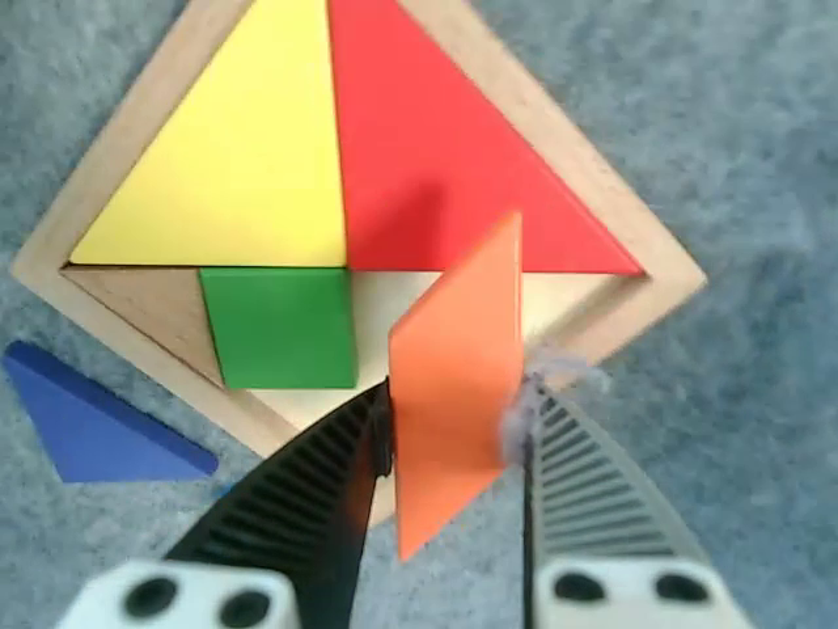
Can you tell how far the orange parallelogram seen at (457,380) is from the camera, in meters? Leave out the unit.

0.11

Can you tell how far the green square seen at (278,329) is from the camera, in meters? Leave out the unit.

0.15

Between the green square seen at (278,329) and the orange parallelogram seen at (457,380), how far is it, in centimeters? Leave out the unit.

6

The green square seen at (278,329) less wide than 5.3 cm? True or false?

true

